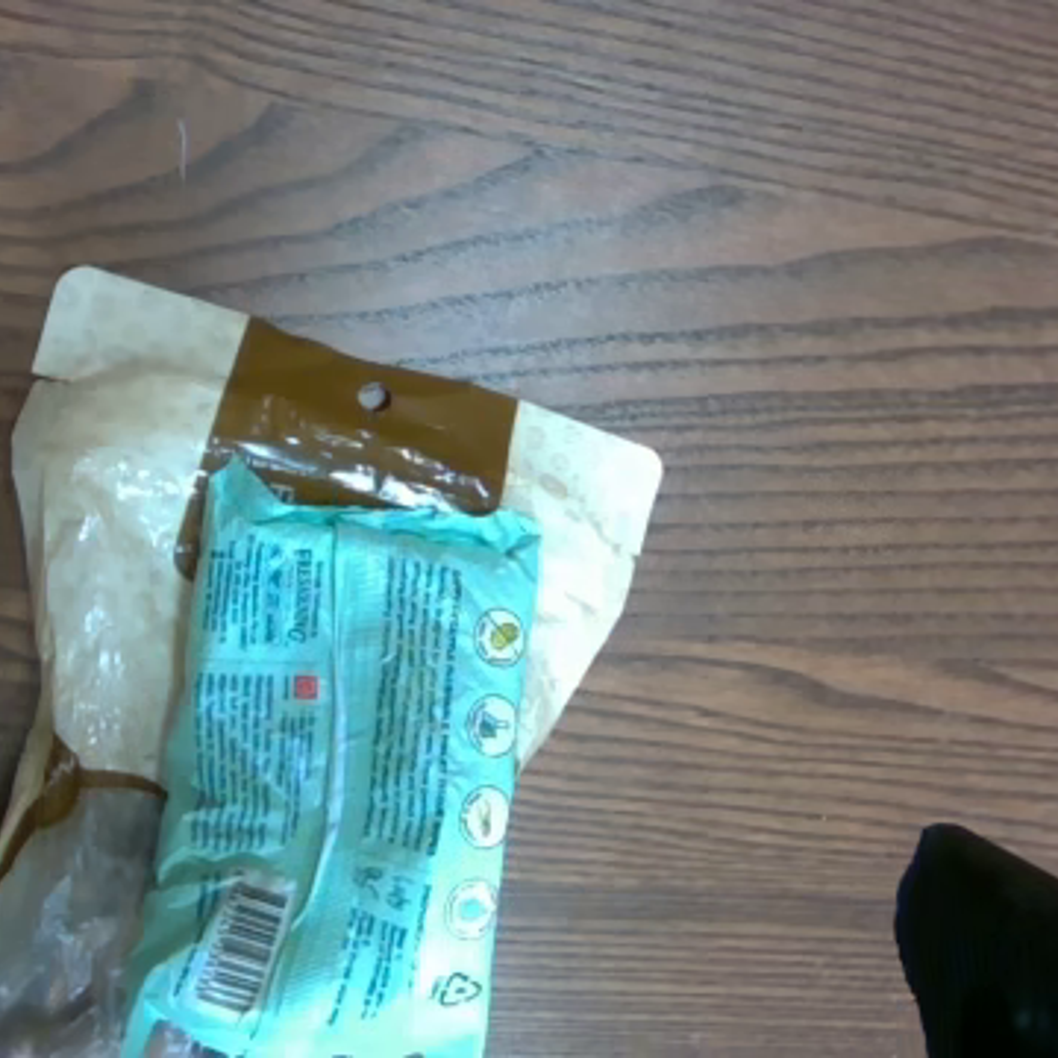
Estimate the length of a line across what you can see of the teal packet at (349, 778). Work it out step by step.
Physical size ≈ 7.4 cm
Opposite edges: (166, 757), (511, 797)
Size in the image = √((511 - 166)² + (797 - 757)²) = 347 px
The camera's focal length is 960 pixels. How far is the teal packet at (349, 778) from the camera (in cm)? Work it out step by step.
Depth = focal length × physical size / size in the image = 960 × 7.4 / 347 = 20.5 cm
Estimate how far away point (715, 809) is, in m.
0.269
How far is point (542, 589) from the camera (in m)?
0.236
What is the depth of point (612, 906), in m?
0.268
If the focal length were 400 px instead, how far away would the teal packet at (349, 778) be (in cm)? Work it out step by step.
Depth = focal length × physical size / size in the image = 400 × 7.4 / 347 = 8.5 cm
